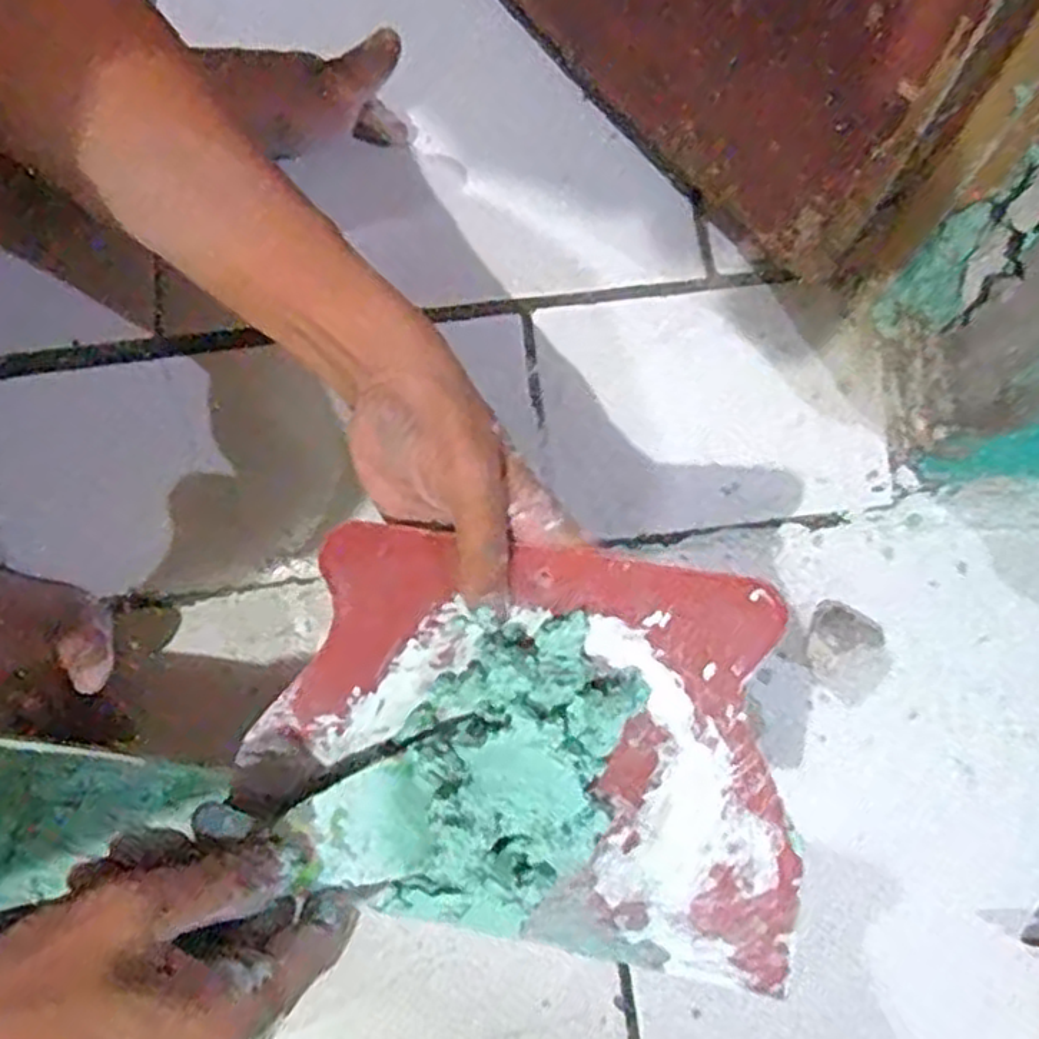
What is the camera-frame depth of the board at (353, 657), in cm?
33.4
